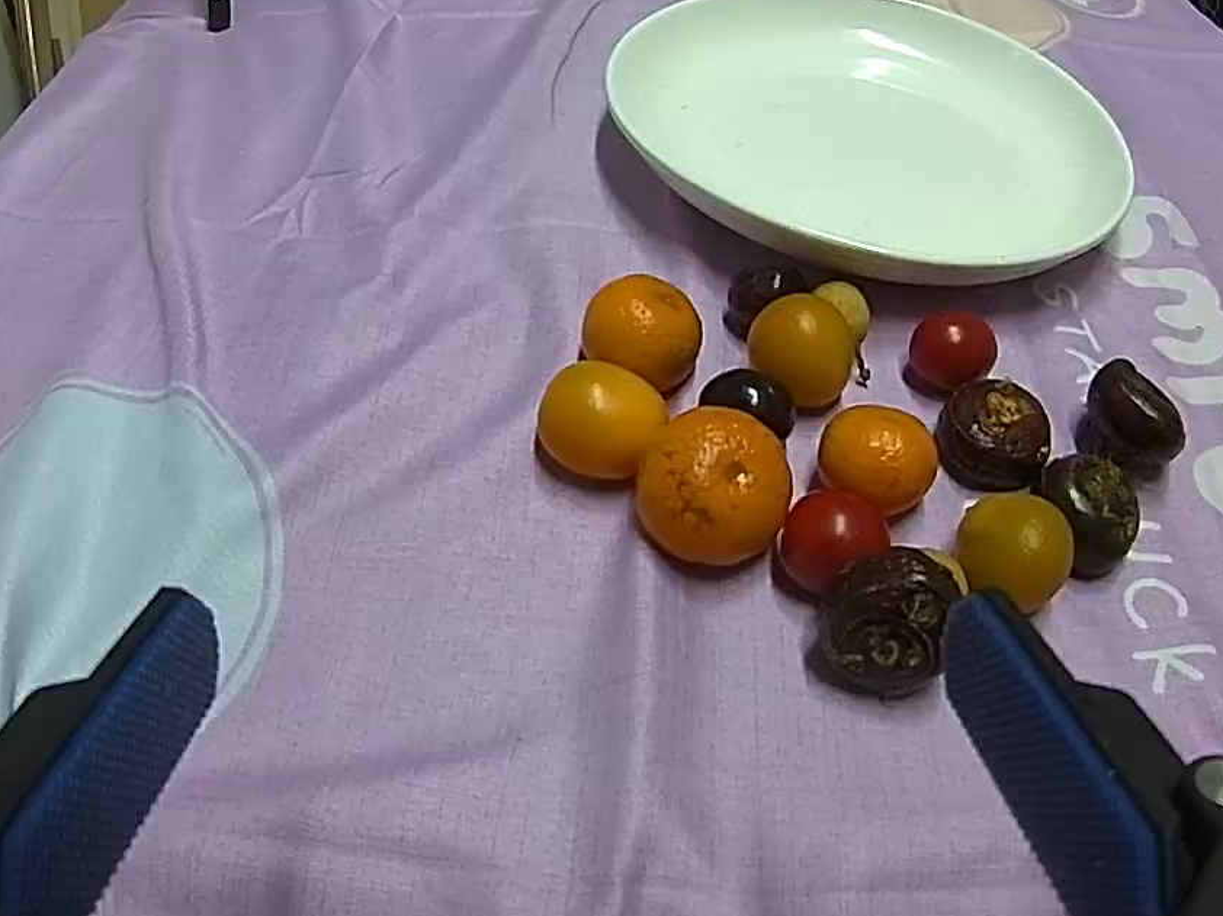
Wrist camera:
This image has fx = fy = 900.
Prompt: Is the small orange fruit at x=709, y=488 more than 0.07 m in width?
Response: No.

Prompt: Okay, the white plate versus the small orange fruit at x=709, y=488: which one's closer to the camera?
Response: The small orange fruit.

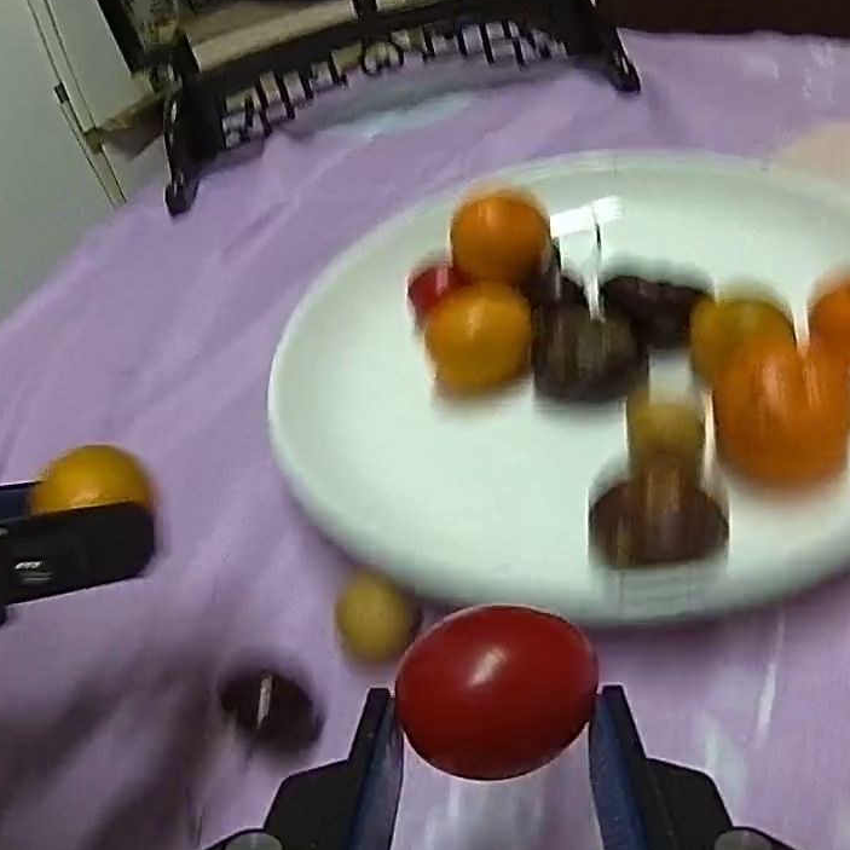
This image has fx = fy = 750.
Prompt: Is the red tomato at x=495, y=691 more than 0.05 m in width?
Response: No.

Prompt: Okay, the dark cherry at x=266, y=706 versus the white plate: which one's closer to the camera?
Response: The dark cherry.

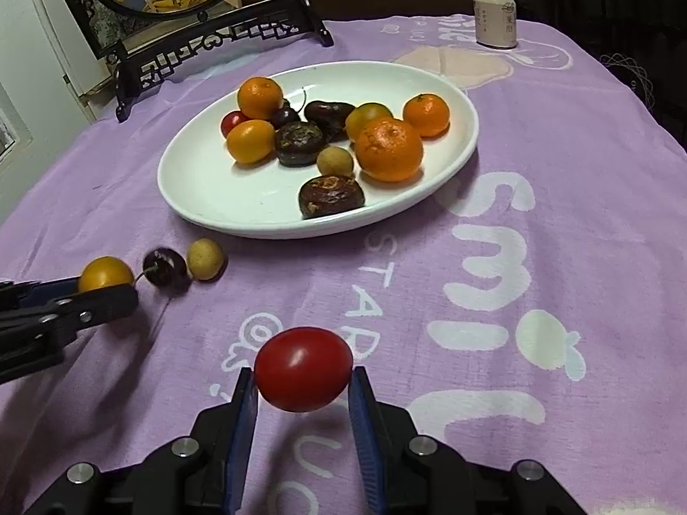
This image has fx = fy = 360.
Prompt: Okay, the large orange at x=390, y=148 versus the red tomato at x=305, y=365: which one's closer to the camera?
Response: The red tomato.

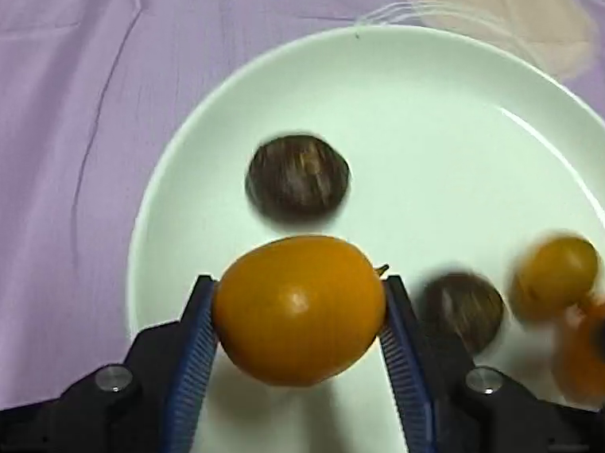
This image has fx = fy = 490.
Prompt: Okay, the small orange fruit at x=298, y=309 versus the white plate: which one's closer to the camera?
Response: The small orange fruit.

